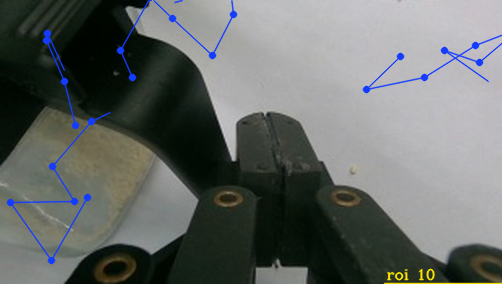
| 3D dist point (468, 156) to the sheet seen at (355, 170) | 40 mm |
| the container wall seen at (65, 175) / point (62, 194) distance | 8 mm |
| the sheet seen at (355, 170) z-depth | 129 mm |
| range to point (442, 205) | 122 mm |
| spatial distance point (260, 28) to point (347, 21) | 39 mm |
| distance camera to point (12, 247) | 127 mm |
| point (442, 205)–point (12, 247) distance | 154 mm |
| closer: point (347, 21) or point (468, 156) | Point (468, 156) |
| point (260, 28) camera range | 158 mm |
